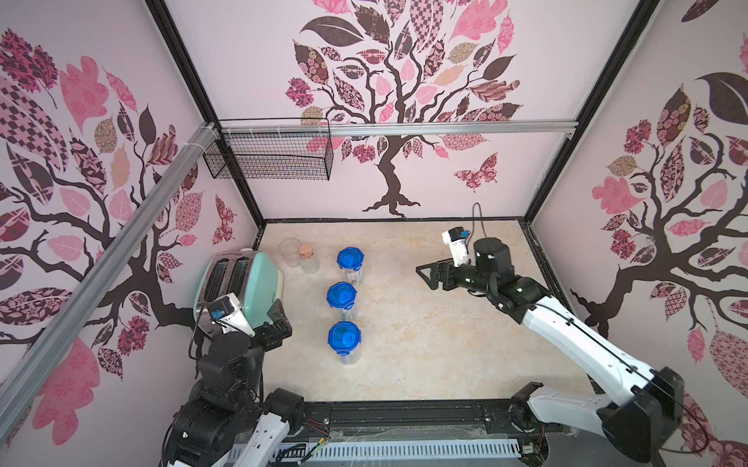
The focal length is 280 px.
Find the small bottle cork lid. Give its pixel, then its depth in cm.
(306, 251), 99.3 cm
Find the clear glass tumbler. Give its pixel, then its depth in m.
(289, 248), 1.088 m
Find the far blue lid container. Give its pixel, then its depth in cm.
(351, 260), 92.7 cm
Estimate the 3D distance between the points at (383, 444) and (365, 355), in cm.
23.2
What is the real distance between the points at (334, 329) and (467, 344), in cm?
42.3
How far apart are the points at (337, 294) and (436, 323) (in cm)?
34.3
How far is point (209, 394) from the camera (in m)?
0.440
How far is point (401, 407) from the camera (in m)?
0.785
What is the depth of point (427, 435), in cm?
74.0
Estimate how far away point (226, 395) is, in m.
0.424
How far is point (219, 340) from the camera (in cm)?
43.5
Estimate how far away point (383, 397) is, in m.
0.793
